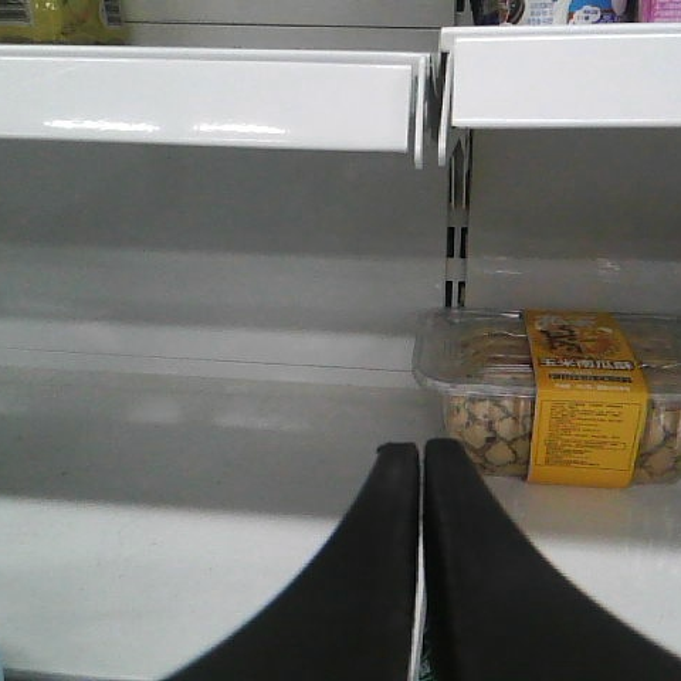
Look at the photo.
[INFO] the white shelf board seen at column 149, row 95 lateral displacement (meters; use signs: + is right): -0.089
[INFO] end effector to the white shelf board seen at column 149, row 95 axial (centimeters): 14.7
